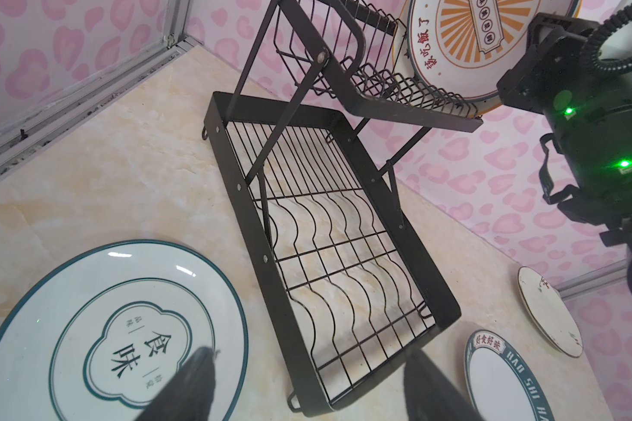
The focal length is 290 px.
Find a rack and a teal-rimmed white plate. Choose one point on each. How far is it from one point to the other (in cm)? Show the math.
Rack: pixel (359, 298), depth ≈ 41.1 cm
Teal-rimmed white plate: pixel (103, 330), depth ≈ 26.5 cm
Offset across the image ≈ 26.1 cm
Depth offset = 41.1 - 26.5 = 14.6 cm
Total distance = √(offset across the image² + depth offset²) = √(26.1² + 14.6²) = 29.9 cm
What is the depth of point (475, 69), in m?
0.38
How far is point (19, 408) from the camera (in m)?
0.21
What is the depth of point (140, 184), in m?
0.36
